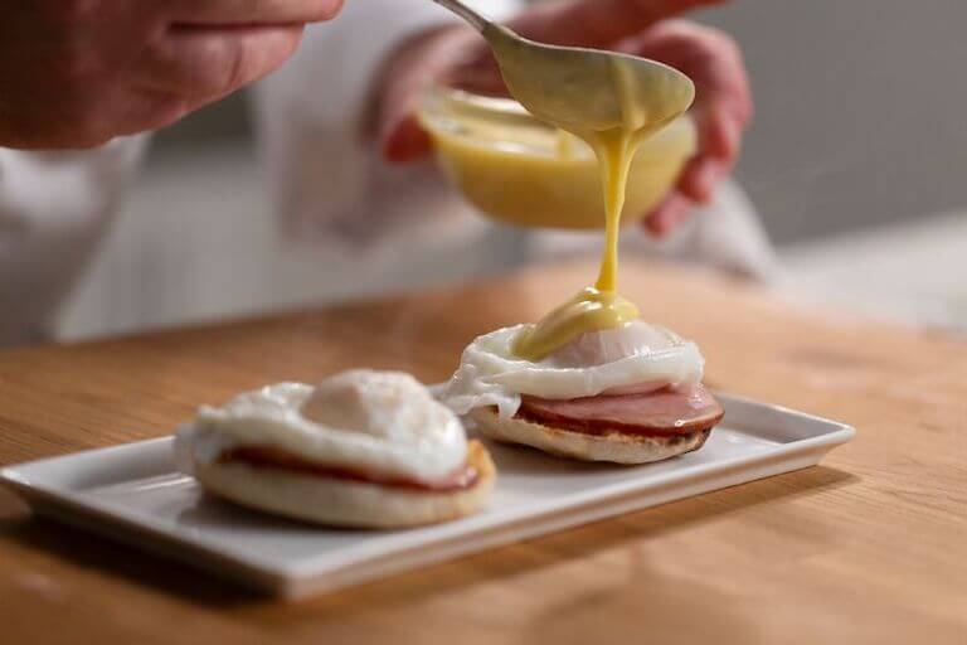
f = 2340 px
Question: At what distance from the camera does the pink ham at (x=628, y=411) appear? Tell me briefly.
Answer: The pink ham at (x=628, y=411) sits 78.1 centimetres from the camera.

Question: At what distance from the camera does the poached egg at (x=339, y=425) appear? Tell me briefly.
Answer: The poached egg at (x=339, y=425) sits 70.9 centimetres from the camera.

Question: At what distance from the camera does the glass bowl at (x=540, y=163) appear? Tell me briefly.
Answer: The glass bowl at (x=540, y=163) sits 104.3 centimetres from the camera.

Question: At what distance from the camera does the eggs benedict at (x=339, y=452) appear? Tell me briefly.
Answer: The eggs benedict at (x=339, y=452) sits 69.1 centimetres from the camera.

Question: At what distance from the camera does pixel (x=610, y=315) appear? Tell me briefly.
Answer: Pixel (x=610, y=315) sits 79.9 centimetres from the camera.

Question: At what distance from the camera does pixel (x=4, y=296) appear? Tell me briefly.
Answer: Pixel (x=4, y=296) sits 119.2 centimetres from the camera.

